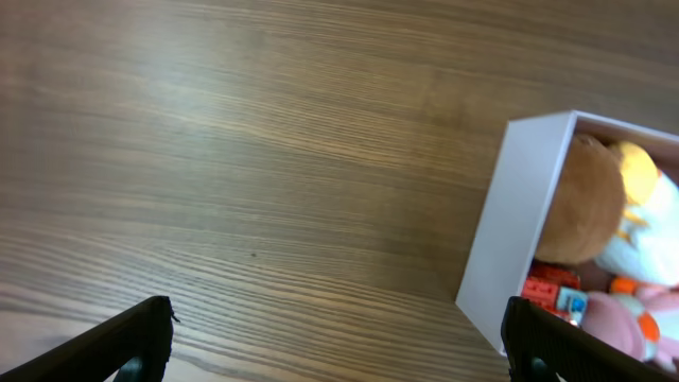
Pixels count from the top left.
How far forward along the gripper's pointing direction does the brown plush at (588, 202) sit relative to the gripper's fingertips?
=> 0.158 m
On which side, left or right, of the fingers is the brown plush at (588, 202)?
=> Right
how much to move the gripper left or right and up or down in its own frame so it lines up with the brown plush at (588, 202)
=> Right by 0.188 m, down by 0.048 m
